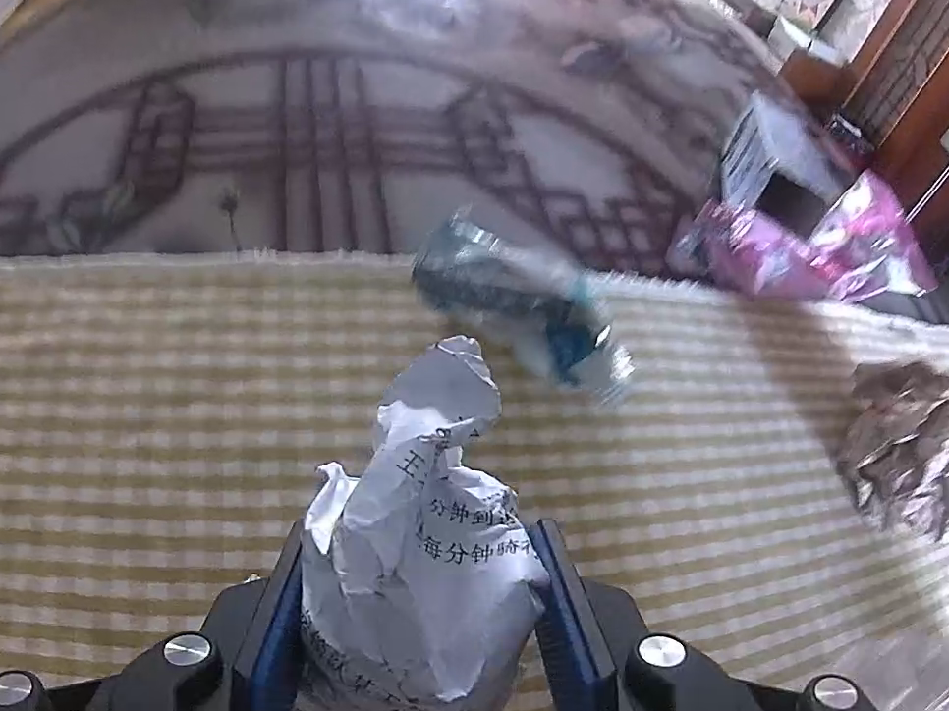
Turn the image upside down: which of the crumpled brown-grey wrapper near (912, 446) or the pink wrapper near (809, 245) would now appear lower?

the pink wrapper

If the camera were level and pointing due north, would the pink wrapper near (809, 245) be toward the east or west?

east

